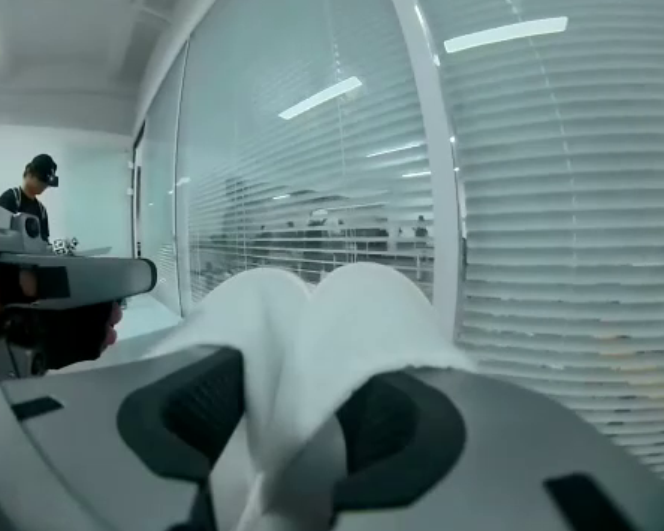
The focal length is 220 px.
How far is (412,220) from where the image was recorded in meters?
0.34

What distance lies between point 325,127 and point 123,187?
9.427ft

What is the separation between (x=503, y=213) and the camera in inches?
10.34

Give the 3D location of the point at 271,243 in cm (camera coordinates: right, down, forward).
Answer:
(-14.4, -5.2, 52.4)

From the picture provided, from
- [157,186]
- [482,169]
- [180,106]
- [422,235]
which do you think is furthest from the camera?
[157,186]

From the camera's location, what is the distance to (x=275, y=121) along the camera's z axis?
1.506 ft

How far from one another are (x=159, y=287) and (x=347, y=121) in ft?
4.66

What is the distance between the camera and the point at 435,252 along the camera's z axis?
0.30 metres

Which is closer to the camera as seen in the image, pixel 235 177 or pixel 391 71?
pixel 391 71

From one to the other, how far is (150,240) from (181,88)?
1027mm

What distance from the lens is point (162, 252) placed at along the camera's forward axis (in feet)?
3.51

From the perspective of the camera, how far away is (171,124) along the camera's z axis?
2.855 feet

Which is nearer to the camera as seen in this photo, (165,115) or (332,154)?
(332,154)

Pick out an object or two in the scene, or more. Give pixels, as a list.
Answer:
- white slippers (308, 334)

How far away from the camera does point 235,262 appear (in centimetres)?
62.6

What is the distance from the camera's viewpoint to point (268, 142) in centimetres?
48.1

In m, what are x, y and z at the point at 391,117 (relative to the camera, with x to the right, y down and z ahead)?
(0.103, -0.233, 0.318)

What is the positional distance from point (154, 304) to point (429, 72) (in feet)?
5.07
